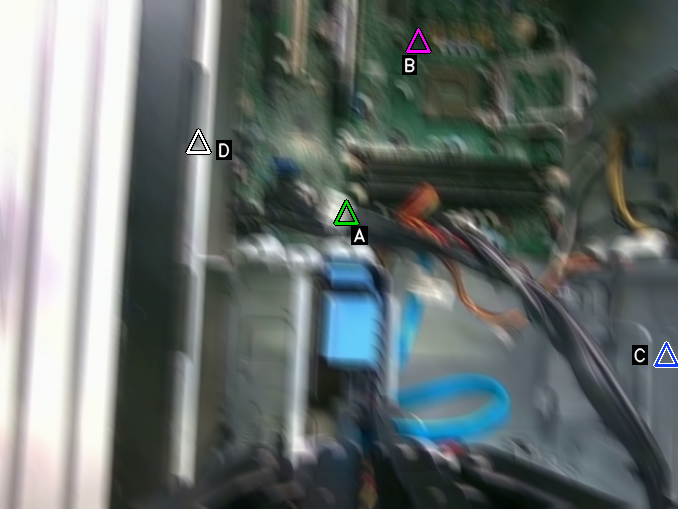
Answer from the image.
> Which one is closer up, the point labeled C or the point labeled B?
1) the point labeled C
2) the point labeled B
1
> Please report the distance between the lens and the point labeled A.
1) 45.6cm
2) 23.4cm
2
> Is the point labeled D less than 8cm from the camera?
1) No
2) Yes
1
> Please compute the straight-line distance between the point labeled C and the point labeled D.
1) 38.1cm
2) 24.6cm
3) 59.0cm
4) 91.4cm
2
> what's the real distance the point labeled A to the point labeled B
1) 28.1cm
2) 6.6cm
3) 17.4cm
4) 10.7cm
3
